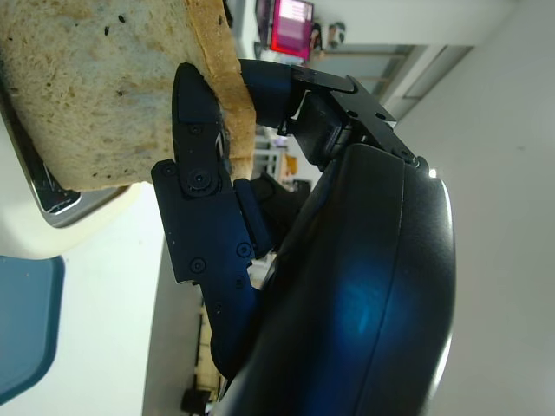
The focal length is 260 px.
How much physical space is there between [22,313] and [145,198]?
0.272 metres

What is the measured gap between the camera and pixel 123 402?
50.8 centimetres

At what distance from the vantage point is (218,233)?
75 millimetres

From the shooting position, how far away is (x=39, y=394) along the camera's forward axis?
0.321 m

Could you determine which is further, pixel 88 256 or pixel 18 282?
pixel 88 256

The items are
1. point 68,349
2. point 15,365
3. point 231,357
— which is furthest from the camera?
point 68,349

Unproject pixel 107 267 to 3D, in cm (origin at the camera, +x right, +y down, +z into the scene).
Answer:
(-27.2, 10.5, 43.8)

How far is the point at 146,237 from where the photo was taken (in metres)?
0.550

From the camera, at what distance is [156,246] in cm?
59.2

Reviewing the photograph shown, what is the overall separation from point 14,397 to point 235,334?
0.407 metres

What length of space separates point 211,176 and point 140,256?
0.525 metres

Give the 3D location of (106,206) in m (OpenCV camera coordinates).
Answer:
(-0.127, 0.001, 0.201)

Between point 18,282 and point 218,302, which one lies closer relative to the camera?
point 218,302

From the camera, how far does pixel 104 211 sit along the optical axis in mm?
200

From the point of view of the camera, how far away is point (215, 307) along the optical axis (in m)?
0.071

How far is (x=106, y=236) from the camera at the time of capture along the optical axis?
1.408 feet

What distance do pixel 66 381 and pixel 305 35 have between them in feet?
7.617
